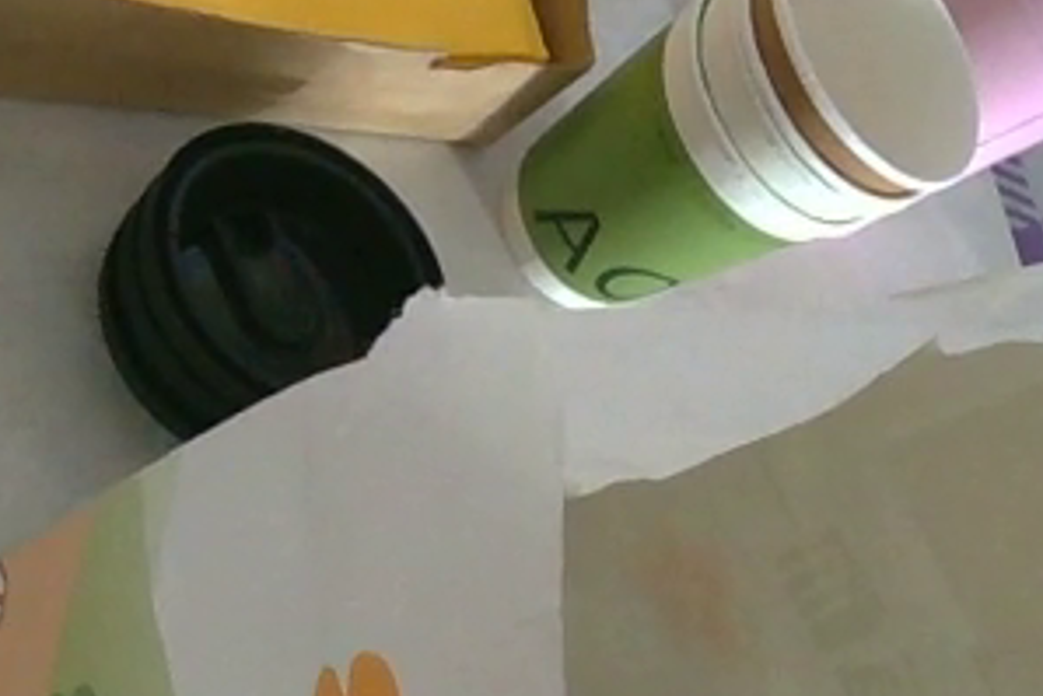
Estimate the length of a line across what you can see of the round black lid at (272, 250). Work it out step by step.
Actual size ≈ 9.0 cm
Opposite edges: (109, 349), (382, 185)
Apparent size = √((382 − 109)² + (349 − 185)²) = 318 px
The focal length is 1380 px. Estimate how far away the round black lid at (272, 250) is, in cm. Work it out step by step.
Distance = focal length × actual size ÷ apparent size = 1380 × 9.0 ÷ 318 = 39.1 cm
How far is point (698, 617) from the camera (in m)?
0.257
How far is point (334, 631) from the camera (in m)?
0.134
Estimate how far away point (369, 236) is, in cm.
39.1
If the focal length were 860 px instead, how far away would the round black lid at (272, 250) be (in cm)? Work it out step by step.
Distance = focal length × actual size ÷ apparent size = 860 × 9.0 ÷ 318 = 24.3 cm
